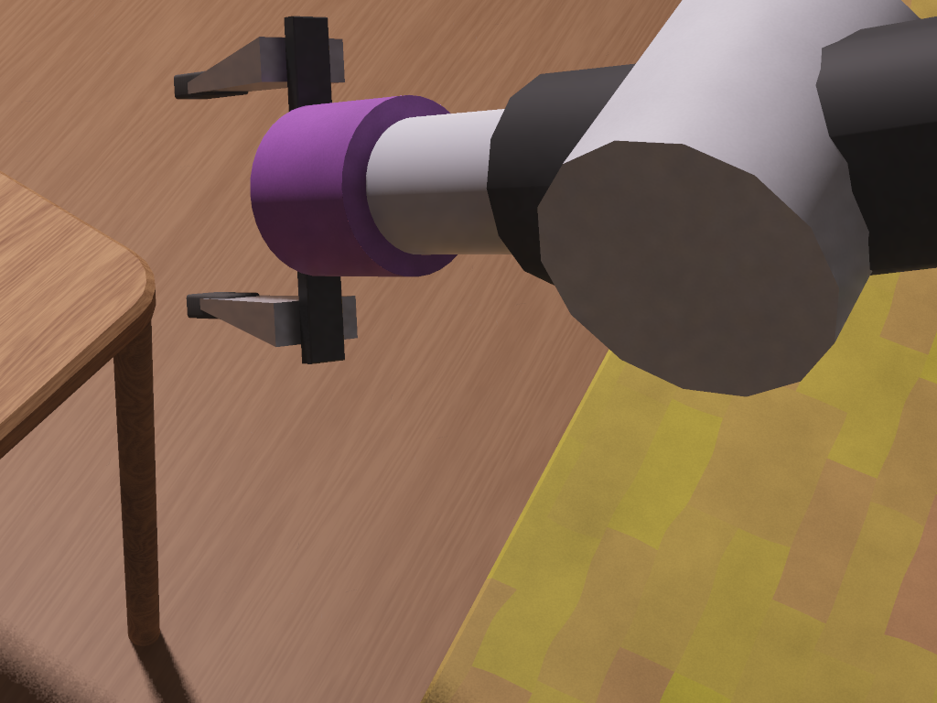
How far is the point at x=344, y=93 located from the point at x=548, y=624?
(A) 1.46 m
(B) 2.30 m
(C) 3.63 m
(A) 1.46 m
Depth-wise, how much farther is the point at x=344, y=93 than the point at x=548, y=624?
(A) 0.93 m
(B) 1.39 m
(B) 1.39 m
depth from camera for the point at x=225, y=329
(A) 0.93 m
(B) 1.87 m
(B) 1.87 m
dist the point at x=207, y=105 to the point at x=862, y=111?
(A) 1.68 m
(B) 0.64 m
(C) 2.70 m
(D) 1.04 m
(A) 1.68 m
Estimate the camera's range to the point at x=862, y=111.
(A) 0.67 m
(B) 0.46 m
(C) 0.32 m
(B) 0.46 m
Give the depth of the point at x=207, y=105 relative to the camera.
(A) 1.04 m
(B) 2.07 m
(B) 2.07 m
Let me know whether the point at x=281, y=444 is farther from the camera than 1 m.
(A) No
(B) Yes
(B) Yes
